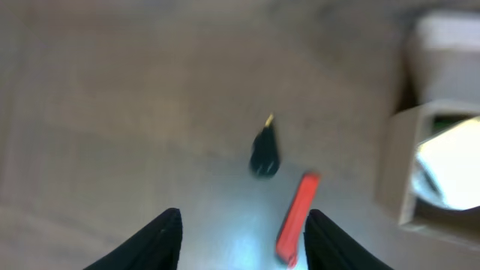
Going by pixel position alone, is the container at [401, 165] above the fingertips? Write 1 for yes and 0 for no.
1

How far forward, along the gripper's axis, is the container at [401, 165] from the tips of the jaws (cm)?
18.6 cm

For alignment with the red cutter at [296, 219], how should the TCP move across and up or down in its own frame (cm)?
8.4 cm to the right and 20.9 cm down

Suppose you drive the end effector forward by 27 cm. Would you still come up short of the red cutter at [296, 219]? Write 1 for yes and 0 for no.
0

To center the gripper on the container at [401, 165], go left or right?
right

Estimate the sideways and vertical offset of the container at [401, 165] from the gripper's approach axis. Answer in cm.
20.1 cm to the right and 9.5 cm down

